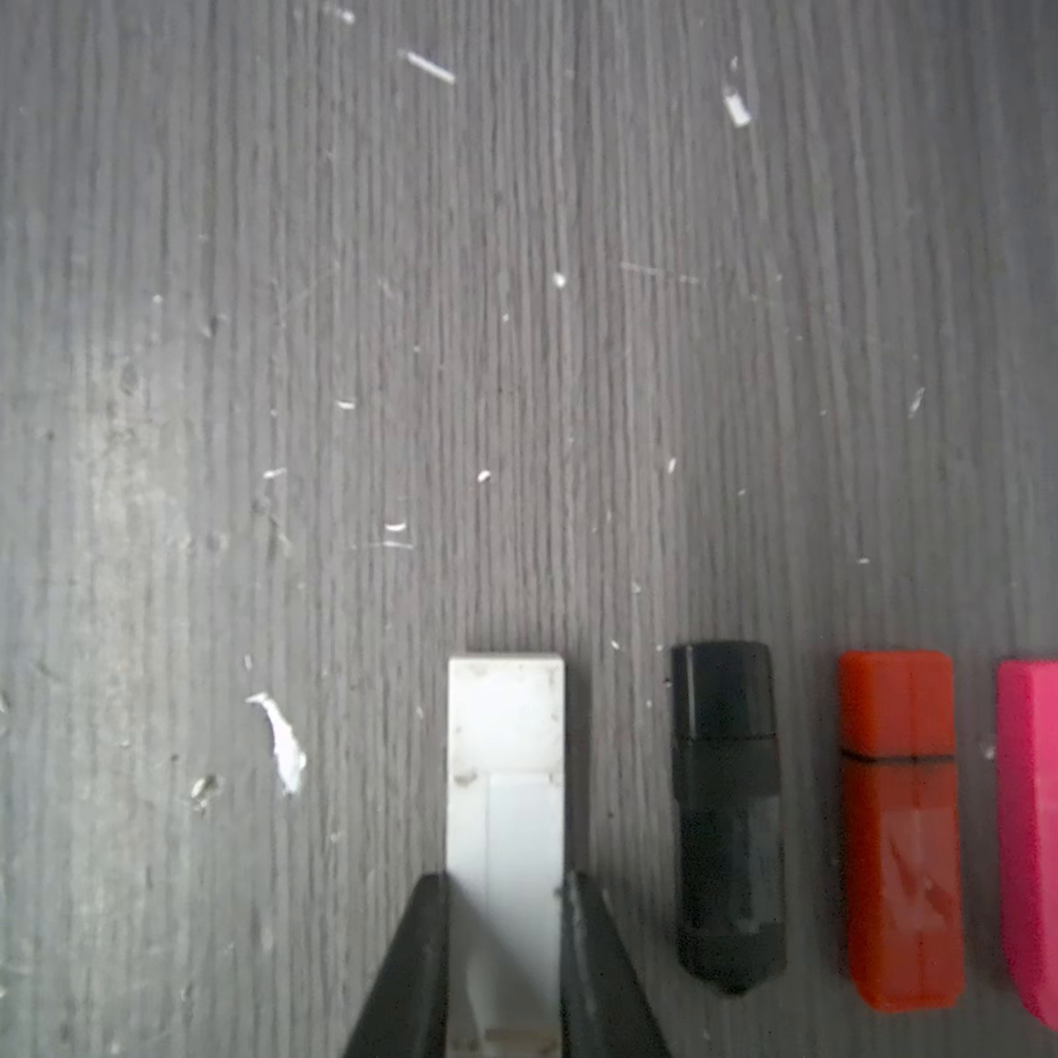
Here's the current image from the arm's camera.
If the black drive located at (724,818) were shoved straight toward the red drive located at (902,825), which way would it slide in the camera's view, left or right?
right
If crop_x is updated from the white usb drive located at (507,760)'s center x to the red drive located at (902,825)'s center x, does the crop move toward the left or right?
right
If air were blown at the black drive located at (724,818) from the photo's middle outward, which way would the black drive located at (724,818) be pushed, left or right?
right
